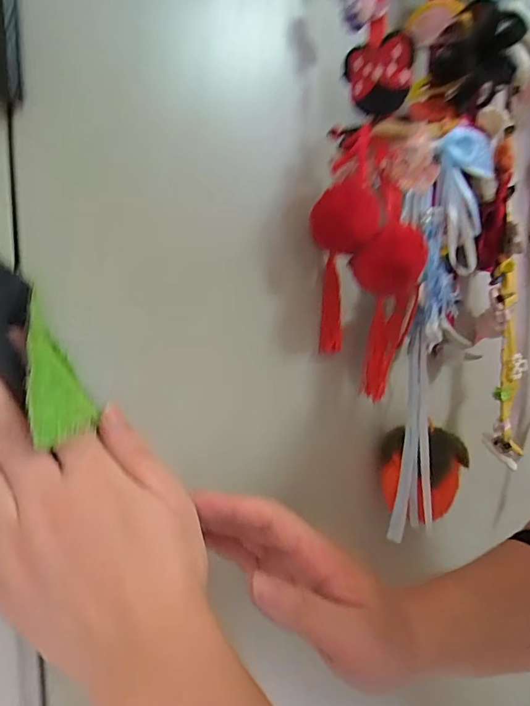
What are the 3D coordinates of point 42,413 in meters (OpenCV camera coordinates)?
(-0.108, 0.029, 0.224)

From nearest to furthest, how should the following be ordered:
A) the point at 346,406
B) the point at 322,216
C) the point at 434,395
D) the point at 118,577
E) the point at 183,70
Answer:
the point at 118,577 → the point at 322,216 → the point at 346,406 → the point at 434,395 → the point at 183,70

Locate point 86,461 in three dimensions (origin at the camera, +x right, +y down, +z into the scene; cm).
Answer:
(-9.1, 5.5, 23.7)

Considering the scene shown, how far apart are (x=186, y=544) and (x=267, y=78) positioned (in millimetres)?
615

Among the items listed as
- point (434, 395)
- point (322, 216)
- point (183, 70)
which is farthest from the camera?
point (183, 70)

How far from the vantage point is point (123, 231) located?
1.020ft

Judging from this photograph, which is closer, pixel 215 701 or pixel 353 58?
pixel 215 701

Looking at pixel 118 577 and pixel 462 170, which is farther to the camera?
pixel 462 170

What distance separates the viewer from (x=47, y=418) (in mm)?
225

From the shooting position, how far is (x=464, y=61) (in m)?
0.37

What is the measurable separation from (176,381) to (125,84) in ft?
1.48

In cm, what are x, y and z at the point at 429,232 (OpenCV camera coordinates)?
(13.6, -10.0, 38.5)

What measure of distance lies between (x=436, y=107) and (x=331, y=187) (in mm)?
143

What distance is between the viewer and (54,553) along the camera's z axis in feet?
0.71

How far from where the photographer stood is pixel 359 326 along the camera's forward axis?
408 mm

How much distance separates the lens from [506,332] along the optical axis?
0.46 m

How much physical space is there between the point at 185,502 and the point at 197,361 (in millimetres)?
154

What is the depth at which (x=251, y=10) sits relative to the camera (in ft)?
1.54

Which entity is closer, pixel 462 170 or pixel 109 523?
pixel 109 523

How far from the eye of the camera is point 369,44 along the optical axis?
0.33m

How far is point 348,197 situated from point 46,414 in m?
0.24

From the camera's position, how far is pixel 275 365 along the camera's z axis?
400mm

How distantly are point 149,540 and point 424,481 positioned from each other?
248 millimetres
